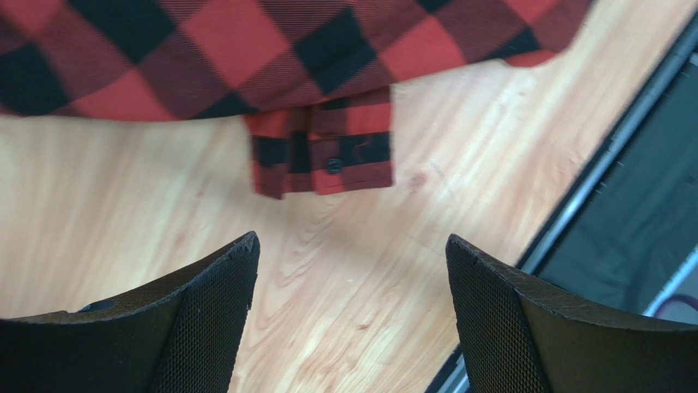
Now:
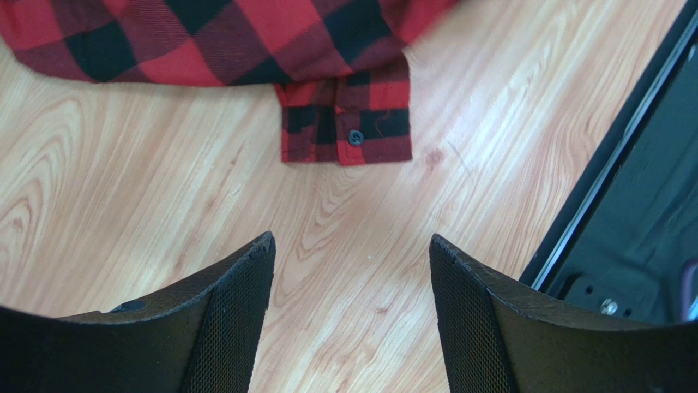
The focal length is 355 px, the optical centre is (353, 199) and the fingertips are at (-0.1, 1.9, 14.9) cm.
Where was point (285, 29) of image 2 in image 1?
[248, 60]
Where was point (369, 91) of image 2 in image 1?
[346, 115]
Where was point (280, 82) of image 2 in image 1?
[243, 113]
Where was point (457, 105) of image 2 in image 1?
[443, 125]
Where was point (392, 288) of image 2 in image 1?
[372, 307]
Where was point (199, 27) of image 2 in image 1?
[143, 56]
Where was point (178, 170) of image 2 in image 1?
[139, 206]
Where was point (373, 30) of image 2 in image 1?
[354, 57]
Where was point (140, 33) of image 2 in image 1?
[67, 61]
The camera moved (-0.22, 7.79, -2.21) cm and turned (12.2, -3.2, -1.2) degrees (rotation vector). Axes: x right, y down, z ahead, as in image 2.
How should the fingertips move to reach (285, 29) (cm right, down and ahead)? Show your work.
Same point in image 1: (248, 60)
Lens distortion: small
Corrected for the turn = (248, 60) rotated by (-12.2, 3.2, 1.2) degrees = (277, 141)
Shift in y = 141 - 29 = 112 px
Pixels from centre = 141 - 199 = -58 px
Depth = (focal length · move down - pixels from centre · move ahead) / shift = (355 · 7.79 - (-58) · (-2.21)) / 112 = (2765.45 - 128.18) / 112 = 2637.27 / 112 = 23.5 cm
Right of the camera = (x - centre x) · depth / focal length = (285 - 353) · 23.5 / 355 = -4.5 cm
Down from the camera = (y - centre y) · depth / focal length = (29 - 199) · 23.5 / 355 = -11.3 cm
From the fingertips = (right, down, depth) - fingertips = (-4.5, -11.3, 23.5) - (-0.1, 1.9, 14.9) = (-4.4, -13.2, 8.6) cm
If I closed now, would that point be between the fingertips? no
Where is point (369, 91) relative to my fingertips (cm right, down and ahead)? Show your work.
Same point in image 1: (346, 115)
Lens distortion: small
Corrected for the turn = (346, 115) rotated by (-12.2, 3.2, 1.2) degrees = (367, 192)
Shift in y = 192 - 91 = 101 px
Pixels from centre = 192 - 199 = -7 px
Depth = (focal length · move down - pixels from centre · move ahead) / shift = (355 · 7.79 - (-7) · (-2.21)) / 101 = (2765.45 - 15.47) / 101 = 2749.98 / 101 = 27.2 cm
Right of the camera = (x - centre x) · depth / focal length = (369 - 353) · 27.2 / 355 = 1.2 cm
Down from the camera = (y - centre y) · depth / focal length = (91 - 199) · 27.2 / 355 = -8.3 cm
From the fingertips = (right, down, depth) - fingertips = (1.2, -8.3, 27.2) - (-0.1, 1.9, 14.9) = (1.3, -10.2, 12.3) cm
If I closed now, would that point be between the fingertips? no
